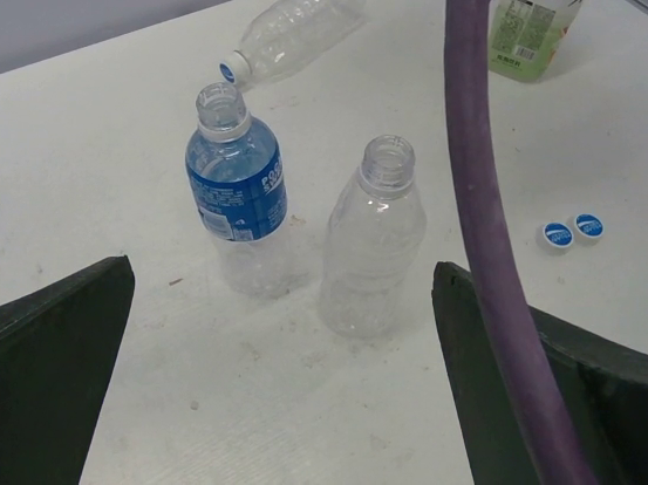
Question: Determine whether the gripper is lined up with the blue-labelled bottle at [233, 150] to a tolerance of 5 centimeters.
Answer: no

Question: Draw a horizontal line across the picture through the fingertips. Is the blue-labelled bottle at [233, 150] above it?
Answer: yes

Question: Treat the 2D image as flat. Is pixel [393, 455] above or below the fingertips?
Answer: below

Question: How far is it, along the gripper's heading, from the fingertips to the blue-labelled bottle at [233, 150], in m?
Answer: 0.138 meters

